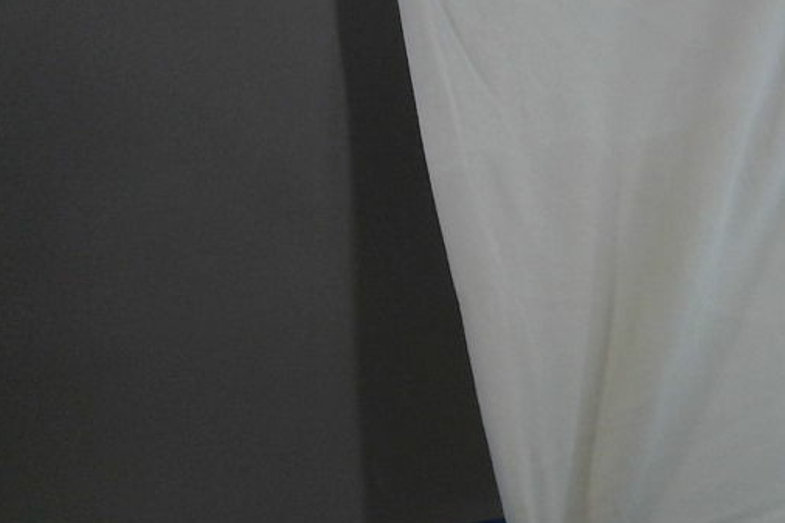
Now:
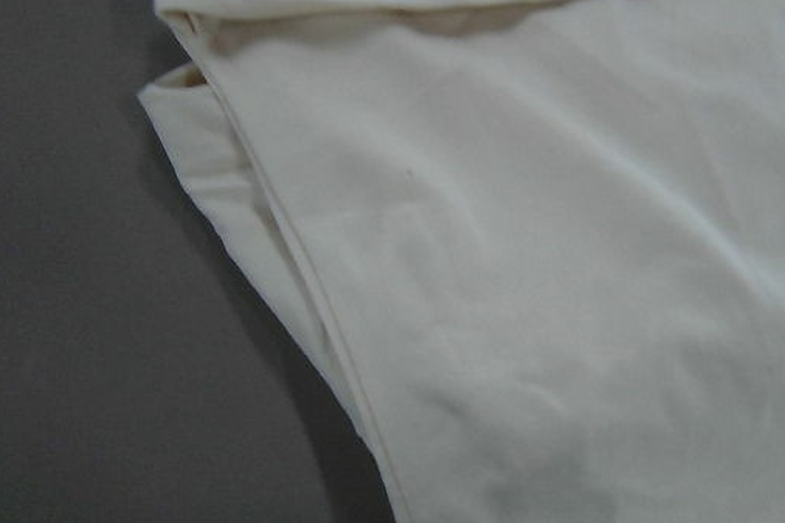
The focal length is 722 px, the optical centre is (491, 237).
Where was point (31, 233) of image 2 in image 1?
out of view
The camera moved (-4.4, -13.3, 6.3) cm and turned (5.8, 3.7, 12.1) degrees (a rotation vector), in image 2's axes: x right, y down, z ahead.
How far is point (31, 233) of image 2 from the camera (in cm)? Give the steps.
In image 1: out of view, so can't triangulate
Depth ~ 19.2 cm
